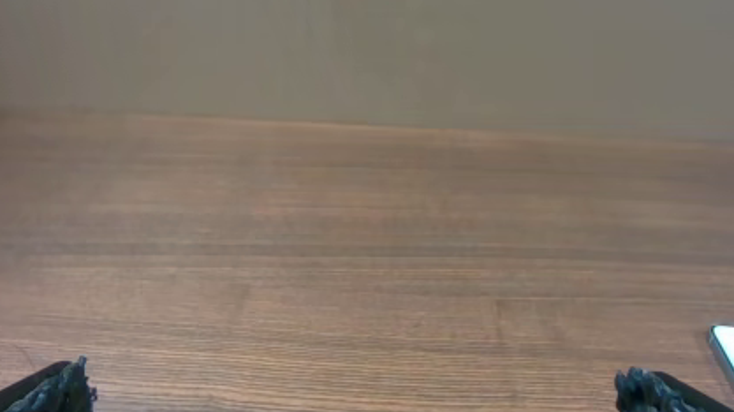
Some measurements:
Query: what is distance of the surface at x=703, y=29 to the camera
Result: The depth is 56.8 centimetres.
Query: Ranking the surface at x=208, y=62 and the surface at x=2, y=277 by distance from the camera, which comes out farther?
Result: Looks like the surface at x=208, y=62.
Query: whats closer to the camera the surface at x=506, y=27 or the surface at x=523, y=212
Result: The surface at x=523, y=212.
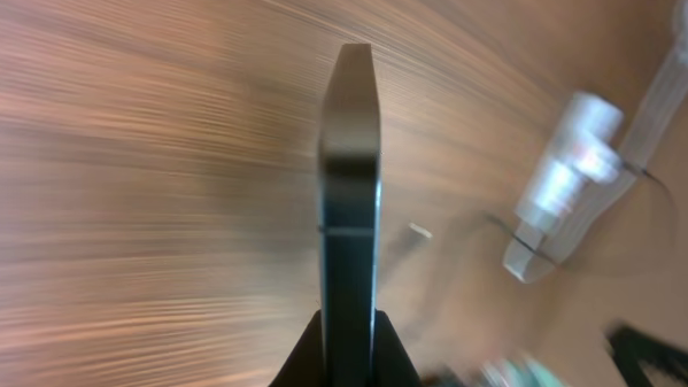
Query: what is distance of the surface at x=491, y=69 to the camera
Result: The depth is 41.0 centimetres.
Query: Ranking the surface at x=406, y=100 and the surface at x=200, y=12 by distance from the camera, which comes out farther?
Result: Looks like the surface at x=406, y=100.
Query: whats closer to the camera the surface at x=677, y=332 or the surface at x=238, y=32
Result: The surface at x=238, y=32.
